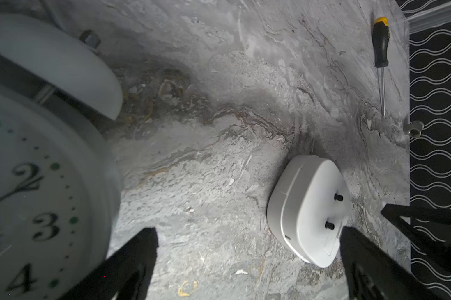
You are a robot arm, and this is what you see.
Prompt: Tell me the sideways offset of the black-and-yellow screwdriver relative to the end effector.
Response: 251 millimetres to the right

Prompt: vertical offset of the black-and-yellow screwdriver from the tool axis in the gripper's own frame?
Response: 75 millimetres up

Prompt: In the approach direction, what's the distance between the fingertips and the black-and-yellow screwdriver?
Response: 348 millimetres

